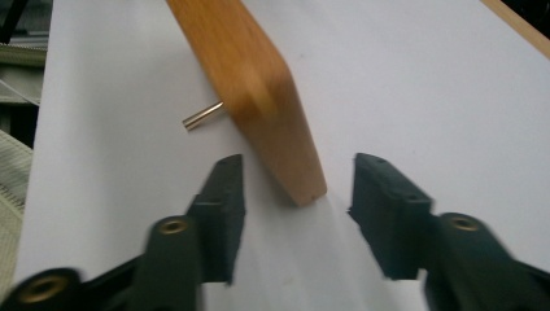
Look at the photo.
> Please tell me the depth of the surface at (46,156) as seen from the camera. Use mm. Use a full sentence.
The camera is separated from the surface at (46,156) by 170 mm.
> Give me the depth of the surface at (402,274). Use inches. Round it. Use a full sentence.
From where the picture was taken, the surface at (402,274) is about 3 in away.
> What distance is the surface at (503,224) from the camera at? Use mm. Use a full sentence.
The distance between the lens and the surface at (503,224) is 197 mm.
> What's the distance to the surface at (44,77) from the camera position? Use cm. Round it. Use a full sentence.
The surface at (44,77) sits 20 cm from the camera.
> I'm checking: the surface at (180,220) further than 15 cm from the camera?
No.
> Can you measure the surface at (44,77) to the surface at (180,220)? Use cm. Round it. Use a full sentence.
Measured point to point, the surface at (44,77) and the surface at (180,220) are 21 cm apart.
